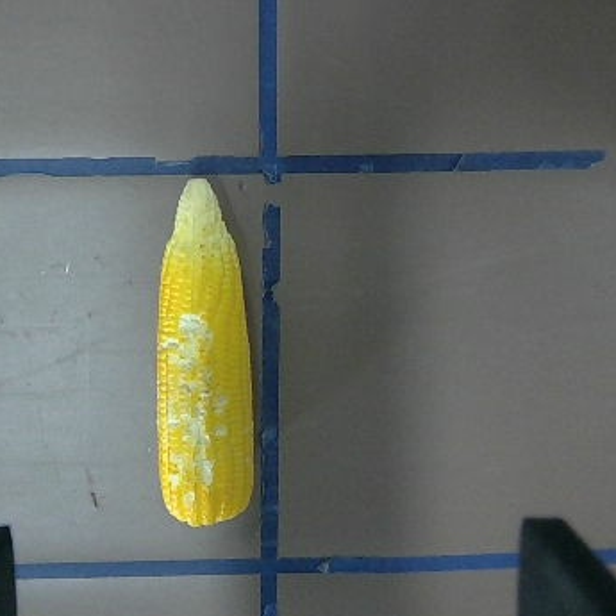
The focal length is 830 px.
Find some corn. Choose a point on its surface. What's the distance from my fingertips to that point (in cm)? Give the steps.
Where the fingertips would meet: at (260, 543), depth ≈ 16.0 cm
Corn: at (204, 422), depth ≈ 40.9 cm
Ahead = object depth - fingertip depth = 40.9 - 16.0 = 24.9 cm
Right of the fingertips ≈ -0.8 cm
Down from the fingertips ≈ 3.0 cm
Straight-line distance = √(ahead² + right² + down²) = √(24.9² + (-0.8)² + 3.0²) = 25.1 cm
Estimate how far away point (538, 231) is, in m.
0.423
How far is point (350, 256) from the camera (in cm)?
42.3
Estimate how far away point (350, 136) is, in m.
0.413
